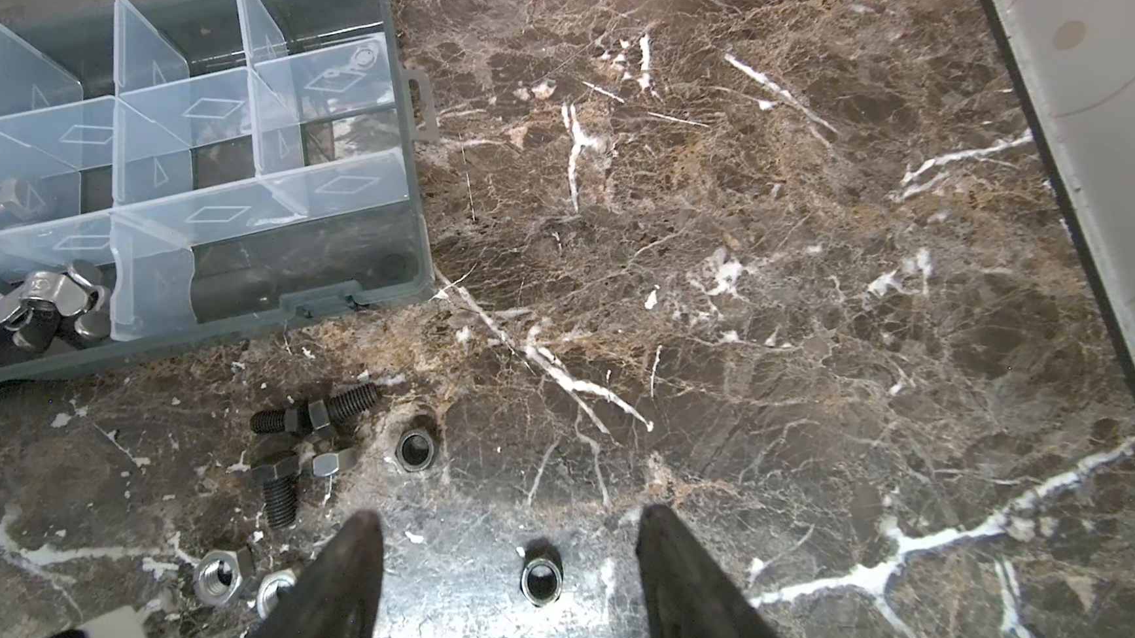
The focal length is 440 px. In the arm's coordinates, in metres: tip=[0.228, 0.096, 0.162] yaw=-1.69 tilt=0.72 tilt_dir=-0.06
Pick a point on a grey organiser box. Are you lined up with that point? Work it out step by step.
Grey organiser box: at (183, 141)
Going straight down, the gripper lands at: (527, 456)
Error right in the image ≈ -0.219 m
Error up in the image ≈ 0.176 m
Image right, in the arm's axes = (cos(yaw), sin(yaw)) = (cos(-1.69), sin(-1.69)) = (-0.119, -0.993)
Image up, in the arm's axes = (-sin(yaw), cos(yaw)) = (0.993, -0.119)
Move = error right × image right + error up × image up = -0.219 × (-0.119, -0.993) + 0.176 × (0.993, -0.119) = (0.201, 0.197) m
New position = tip + move = (0.228, 0.096) + (0.201, 0.197) = (0.429, 0.293) m
Length of the move = √(0.201² + 0.197²) = 0.281 m
Lined up (within 0.02 m)? 0.281 ≥ 0.02, so no
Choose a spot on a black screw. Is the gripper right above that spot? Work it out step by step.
Black screw: at (275, 470)
Going straight down, the gripper lands at: (527, 456)
Error right in the image ≈ -0.129 m
Error up in the image ≈ -0.005 m
Image right, in the arm's axes = (cos(yaw), sin(yaw)) = (cos(-1.69), sin(-1.69)) = (-0.119, -0.993)
Image up, in the arm's axes = (-sin(yaw), cos(yaw)) = (0.993, -0.119)
Move = error right × image right + error up × image up = -0.129 × (-0.119, -0.993) + (-0.005) × (0.993, -0.119) = (0.010, 0.129) m
New position = tip + move = (0.228, 0.096) + (0.010, 0.129) = (0.238, 0.225) m
Length of the move = √(0.010² + 0.129²) = 0.129 m
Lined up (within 0.02 m)? 0.129 ≥ 0.02, so no
